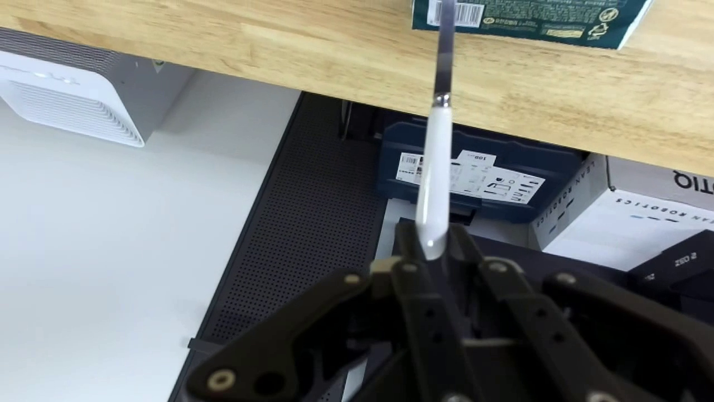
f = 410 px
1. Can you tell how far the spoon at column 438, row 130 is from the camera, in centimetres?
15.6 cm
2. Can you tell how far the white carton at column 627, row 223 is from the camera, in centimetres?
74.8 cm
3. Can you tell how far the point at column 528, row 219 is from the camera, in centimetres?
95.5 cm
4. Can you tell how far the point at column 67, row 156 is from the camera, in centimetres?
101.4 cm
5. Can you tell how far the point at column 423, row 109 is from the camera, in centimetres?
43.3 cm
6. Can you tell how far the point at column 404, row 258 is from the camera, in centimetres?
13.5 cm
